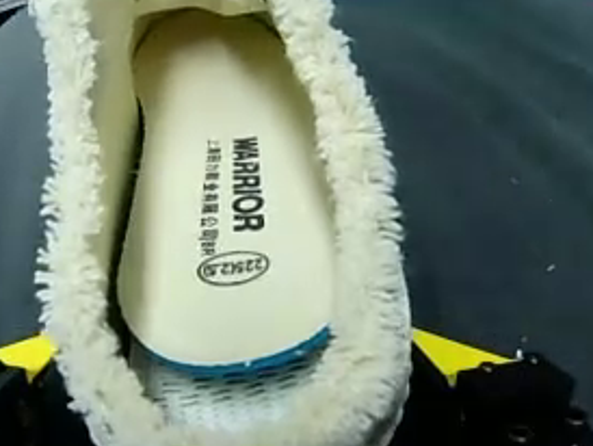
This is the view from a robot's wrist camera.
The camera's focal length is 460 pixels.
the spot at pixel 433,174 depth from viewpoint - 0.170 m
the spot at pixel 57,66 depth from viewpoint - 0.085 m
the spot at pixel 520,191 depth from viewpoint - 0.159 m
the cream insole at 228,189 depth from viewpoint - 0.107 m
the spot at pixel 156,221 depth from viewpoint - 0.103 m
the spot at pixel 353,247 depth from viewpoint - 0.077 m
